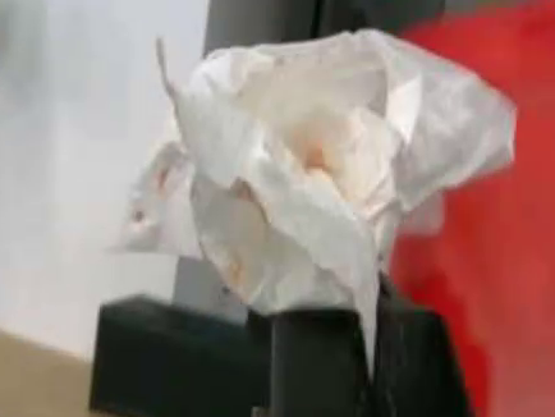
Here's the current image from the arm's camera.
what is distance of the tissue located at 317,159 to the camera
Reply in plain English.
The tissue located at 317,159 sits 13.6 centimeters from the camera.
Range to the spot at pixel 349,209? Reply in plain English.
The estimated depth of the spot at pixel 349,209 from the camera is 12.5 centimeters.
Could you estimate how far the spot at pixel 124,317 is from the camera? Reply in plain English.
The distance from the camera to the spot at pixel 124,317 is 71.8 centimeters.
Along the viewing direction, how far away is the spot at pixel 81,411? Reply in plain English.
The spot at pixel 81,411 appears at a camera distance of 72.5 centimeters.
